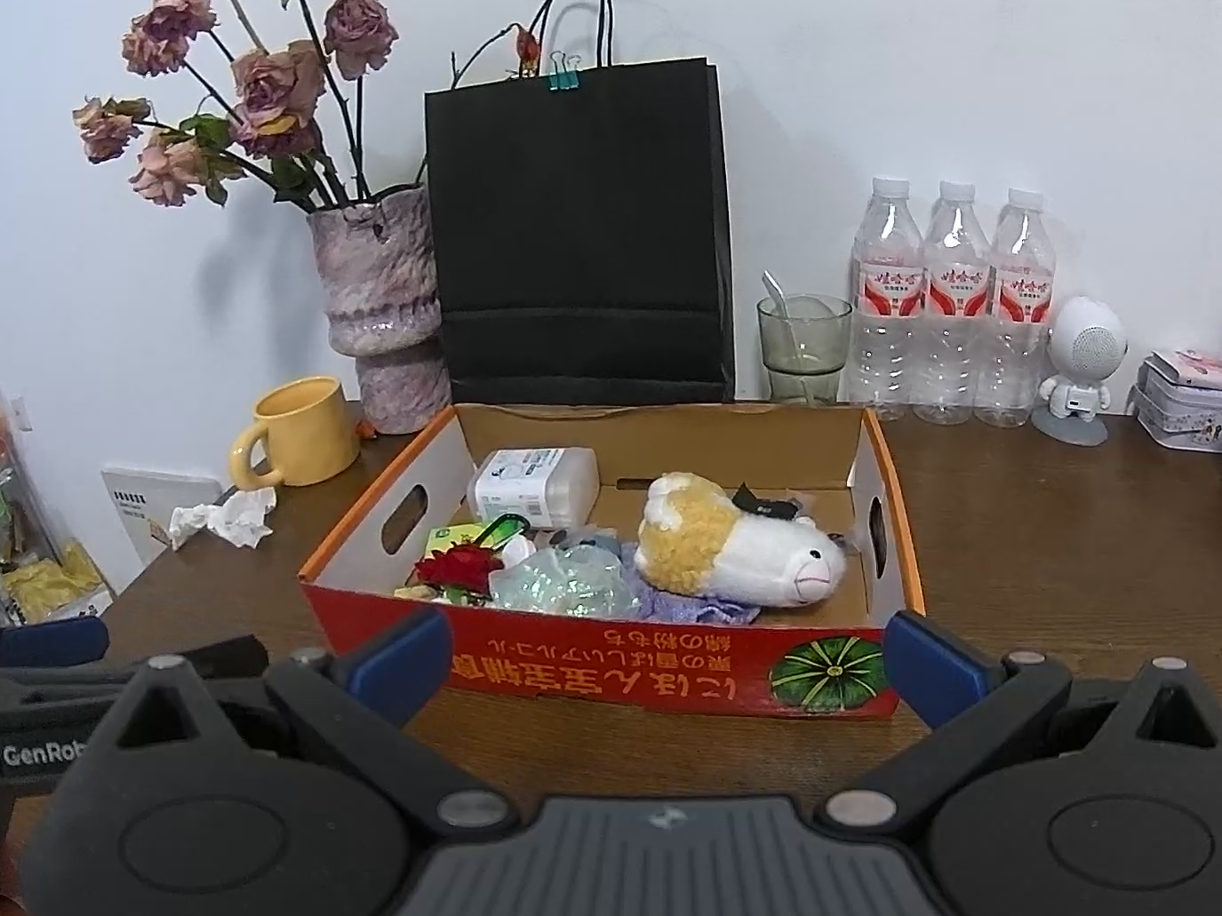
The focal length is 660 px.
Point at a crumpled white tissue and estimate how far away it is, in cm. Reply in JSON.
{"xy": [229, 516], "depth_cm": 49.1}
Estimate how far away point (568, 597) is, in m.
0.327
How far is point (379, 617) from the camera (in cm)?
32.2
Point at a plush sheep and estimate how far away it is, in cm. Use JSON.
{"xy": [740, 552], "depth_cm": 35.9}
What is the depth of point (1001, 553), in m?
0.424
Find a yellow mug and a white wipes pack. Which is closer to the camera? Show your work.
Yellow mug: pixel (300, 436), depth ≈ 53.9 cm
White wipes pack: pixel (536, 485), depth ≈ 45.3 cm
Compare the depths: 45.3 < 53.9
Closer to the camera: white wipes pack
